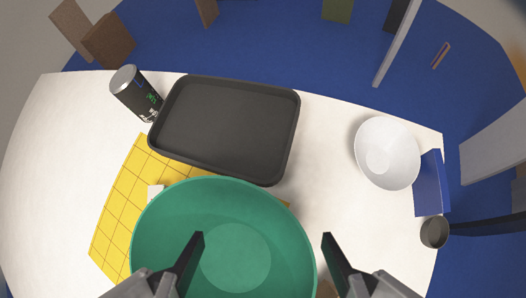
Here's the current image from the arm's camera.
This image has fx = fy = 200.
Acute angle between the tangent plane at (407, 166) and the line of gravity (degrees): 39 degrees
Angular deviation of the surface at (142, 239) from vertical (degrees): 9 degrees
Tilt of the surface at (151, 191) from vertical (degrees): 90 degrees
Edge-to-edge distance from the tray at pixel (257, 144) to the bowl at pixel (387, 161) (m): 0.09 metres
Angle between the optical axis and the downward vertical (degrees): 22 degrees
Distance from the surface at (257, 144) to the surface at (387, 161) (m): 0.23 metres
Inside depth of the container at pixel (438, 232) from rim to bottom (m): 0.02 metres
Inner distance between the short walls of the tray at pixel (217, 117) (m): 0.25 metres
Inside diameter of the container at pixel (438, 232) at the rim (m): 0.06 metres
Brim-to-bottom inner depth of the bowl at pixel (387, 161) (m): 0.05 metres
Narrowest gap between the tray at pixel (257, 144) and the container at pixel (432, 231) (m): 0.26 metres
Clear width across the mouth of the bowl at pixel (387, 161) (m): 0.12 metres
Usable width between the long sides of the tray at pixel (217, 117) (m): 0.16 metres
